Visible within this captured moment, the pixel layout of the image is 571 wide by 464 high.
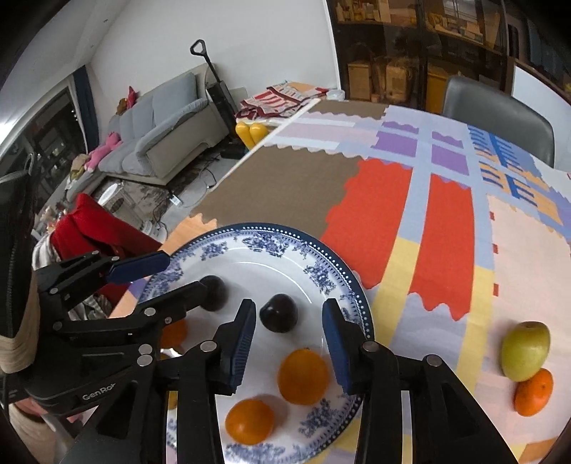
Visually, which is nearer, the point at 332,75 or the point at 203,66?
the point at 332,75

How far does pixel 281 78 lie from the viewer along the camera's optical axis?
1.266 meters

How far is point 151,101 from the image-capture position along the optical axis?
1.719 meters

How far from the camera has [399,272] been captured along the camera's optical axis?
169 millimetres

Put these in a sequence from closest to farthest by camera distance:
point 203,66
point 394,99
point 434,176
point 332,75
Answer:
point 434,176, point 394,99, point 332,75, point 203,66

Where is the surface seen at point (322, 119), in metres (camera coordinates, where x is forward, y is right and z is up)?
(0.371, 0.064, 0.243)

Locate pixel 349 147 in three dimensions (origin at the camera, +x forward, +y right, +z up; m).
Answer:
(0.293, 0.089, 0.145)

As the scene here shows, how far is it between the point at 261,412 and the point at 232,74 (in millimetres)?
2020

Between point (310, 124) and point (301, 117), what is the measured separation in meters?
0.045

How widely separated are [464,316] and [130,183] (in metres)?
3.060

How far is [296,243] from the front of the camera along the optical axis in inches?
7.50

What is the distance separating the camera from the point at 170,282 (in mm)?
198

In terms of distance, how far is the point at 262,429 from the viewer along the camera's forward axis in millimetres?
101

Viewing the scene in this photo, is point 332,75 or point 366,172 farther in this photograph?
point 332,75

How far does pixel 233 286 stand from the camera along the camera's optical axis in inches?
7.41

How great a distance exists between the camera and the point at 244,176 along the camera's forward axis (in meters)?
0.294

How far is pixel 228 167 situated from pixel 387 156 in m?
1.703

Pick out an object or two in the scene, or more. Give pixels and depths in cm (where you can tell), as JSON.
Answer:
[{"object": "blue-and-white plate", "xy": [271, 250], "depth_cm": 19.6}, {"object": "orange", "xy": [534, 392]}, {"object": "green apple", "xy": [525, 350]}]
